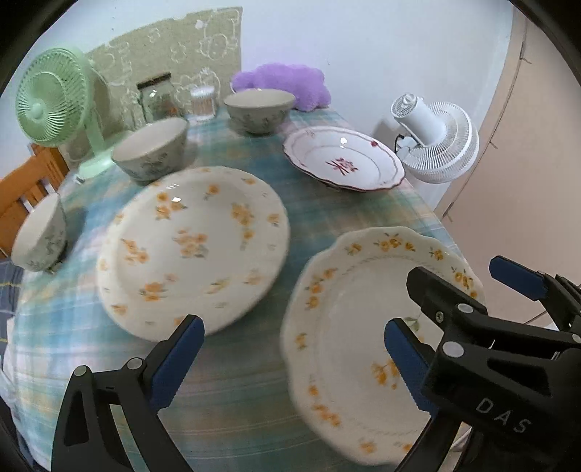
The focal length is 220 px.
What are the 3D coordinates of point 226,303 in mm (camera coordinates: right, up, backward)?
(-50, -37, -159)

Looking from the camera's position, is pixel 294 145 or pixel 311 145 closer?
pixel 294 145

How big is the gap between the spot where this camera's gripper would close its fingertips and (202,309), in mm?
72

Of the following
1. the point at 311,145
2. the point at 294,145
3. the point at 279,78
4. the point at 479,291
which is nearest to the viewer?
the point at 479,291

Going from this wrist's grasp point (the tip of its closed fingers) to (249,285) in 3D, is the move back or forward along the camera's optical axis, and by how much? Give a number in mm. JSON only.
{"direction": "forward", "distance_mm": 37}

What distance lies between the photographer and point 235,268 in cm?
19.7

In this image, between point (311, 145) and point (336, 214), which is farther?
point (311, 145)

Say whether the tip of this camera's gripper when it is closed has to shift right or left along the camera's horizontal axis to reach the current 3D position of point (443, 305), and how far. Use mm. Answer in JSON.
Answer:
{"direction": "right", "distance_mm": 67}

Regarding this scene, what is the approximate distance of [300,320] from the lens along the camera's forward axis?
0.517ft

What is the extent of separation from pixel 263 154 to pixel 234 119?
8.8 cm

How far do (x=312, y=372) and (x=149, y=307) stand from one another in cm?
14.0

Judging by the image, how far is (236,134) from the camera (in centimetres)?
36.7

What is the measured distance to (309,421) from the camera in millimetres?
111

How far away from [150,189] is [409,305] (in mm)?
319

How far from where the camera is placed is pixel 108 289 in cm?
15.4

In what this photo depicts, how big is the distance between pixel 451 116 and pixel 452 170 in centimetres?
18.2

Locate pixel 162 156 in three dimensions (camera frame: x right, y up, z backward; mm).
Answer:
(-168, 126, -233)

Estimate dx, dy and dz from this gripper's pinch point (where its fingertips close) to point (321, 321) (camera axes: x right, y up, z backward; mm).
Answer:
(23, -19, -42)

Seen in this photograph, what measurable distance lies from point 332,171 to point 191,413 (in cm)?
32.9

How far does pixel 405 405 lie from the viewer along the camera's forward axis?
0.14 m

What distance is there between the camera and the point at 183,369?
79 millimetres

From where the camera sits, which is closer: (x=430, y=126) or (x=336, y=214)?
(x=336, y=214)

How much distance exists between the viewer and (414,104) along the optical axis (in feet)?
1.35

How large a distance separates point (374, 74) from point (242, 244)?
2.130ft

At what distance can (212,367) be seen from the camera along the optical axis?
0.16 metres

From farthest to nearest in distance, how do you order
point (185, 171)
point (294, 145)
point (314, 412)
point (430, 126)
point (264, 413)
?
point (430, 126), point (294, 145), point (185, 171), point (264, 413), point (314, 412)

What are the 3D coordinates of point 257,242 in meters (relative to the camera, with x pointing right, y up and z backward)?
(-0.031, 0.010, -0.194)
